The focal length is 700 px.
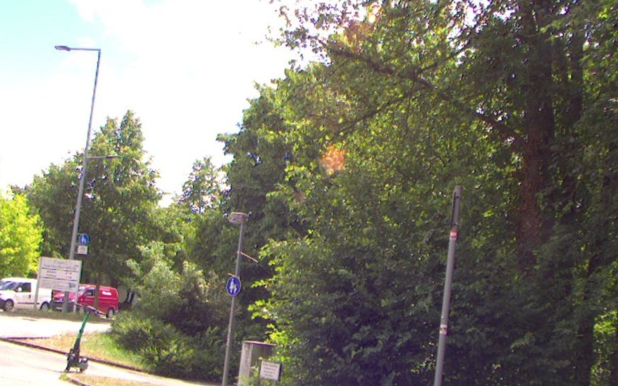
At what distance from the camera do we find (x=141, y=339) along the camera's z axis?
19.8m

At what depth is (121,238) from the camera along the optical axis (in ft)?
92.9

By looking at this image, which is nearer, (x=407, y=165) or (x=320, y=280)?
(x=320, y=280)

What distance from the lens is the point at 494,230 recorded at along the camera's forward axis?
9.71 m

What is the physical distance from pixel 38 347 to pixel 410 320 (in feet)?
38.6

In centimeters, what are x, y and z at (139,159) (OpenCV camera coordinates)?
(-692, -128, 2851)

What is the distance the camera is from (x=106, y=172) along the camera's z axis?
90.3 feet

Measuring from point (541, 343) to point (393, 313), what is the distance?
5.89ft

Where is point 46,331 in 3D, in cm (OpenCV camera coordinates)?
(-766, 385, 1955)

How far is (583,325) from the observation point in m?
7.89

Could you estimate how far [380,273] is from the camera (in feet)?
30.1

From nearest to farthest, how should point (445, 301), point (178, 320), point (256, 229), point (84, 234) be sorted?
point (445, 301), point (178, 320), point (256, 229), point (84, 234)

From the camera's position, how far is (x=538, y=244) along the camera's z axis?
9.77m

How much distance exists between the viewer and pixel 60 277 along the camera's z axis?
83.2 feet

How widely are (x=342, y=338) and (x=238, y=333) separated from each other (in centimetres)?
1378

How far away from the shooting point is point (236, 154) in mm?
27873

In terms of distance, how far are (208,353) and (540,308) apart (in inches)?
551

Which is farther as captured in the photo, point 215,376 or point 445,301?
point 215,376

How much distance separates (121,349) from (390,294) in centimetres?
1201

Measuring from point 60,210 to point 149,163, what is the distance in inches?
173

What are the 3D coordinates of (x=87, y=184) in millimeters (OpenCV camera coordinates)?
(-8990, -319, 27932)

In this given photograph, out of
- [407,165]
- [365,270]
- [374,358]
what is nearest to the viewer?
[374,358]
